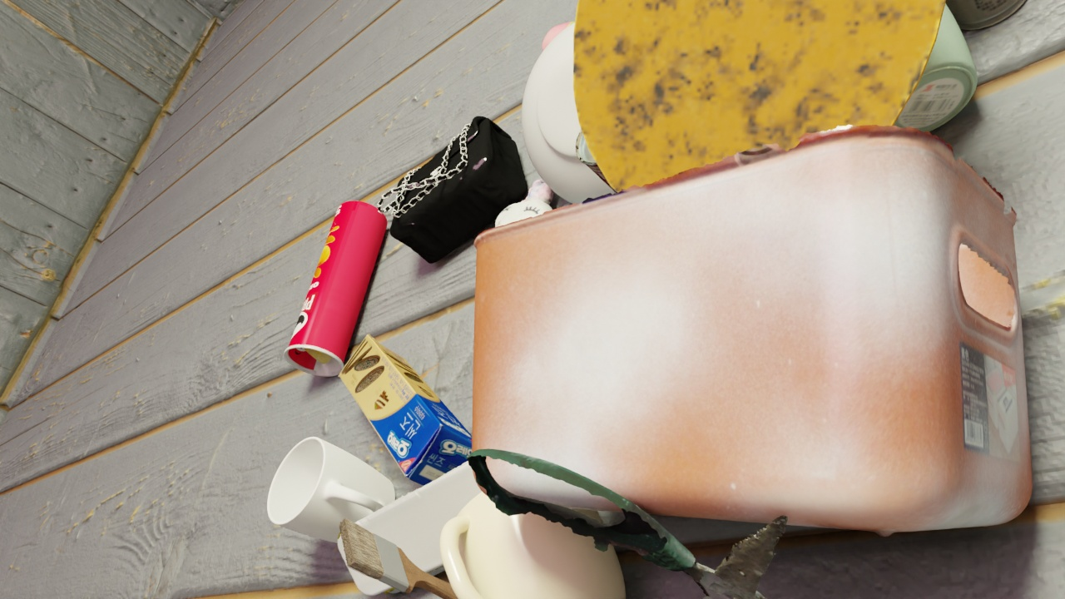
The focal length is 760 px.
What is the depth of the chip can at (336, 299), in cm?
94.4
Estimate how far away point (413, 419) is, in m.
0.694
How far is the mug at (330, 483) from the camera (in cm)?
68.7
